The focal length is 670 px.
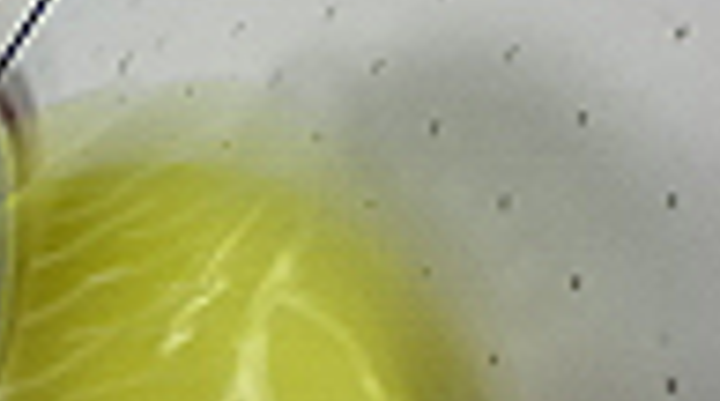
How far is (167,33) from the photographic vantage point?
22.6 centimetres

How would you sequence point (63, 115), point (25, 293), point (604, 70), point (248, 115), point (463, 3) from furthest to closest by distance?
point (63, 115) → point (25, 293) → point (248, 115) → point (463, 3) → point (604, 70)

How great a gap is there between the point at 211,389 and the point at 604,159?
0.356 ft

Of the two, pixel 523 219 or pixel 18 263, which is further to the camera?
pixel 18 263

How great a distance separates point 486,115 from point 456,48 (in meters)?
0.020

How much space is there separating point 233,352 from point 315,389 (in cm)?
2.5

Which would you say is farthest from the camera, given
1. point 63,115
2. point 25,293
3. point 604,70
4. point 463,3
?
point 63,115

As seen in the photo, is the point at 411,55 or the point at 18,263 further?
the point at 18,263

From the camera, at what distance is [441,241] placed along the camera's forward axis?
156mm

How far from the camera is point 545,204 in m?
0.144

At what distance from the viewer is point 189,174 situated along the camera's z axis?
19.5cm

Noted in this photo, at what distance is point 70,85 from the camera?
0.835 feet

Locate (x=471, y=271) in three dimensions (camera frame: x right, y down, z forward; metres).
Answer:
(0.025, 0.016, 0.151)

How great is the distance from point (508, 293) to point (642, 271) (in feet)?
0.090

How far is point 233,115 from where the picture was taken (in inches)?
7.88

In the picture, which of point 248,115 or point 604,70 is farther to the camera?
point 248,115

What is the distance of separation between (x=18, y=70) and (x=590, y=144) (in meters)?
0.241

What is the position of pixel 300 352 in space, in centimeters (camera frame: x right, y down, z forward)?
(-1.4, 3.6, 15.9)

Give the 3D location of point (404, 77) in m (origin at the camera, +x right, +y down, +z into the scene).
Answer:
(0.011, -0.031, 0.169)

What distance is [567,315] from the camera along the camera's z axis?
13.8 cm

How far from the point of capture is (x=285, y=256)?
16.9 centimetres

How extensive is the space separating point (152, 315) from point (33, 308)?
59 mm

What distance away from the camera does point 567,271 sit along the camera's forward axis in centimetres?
13.9
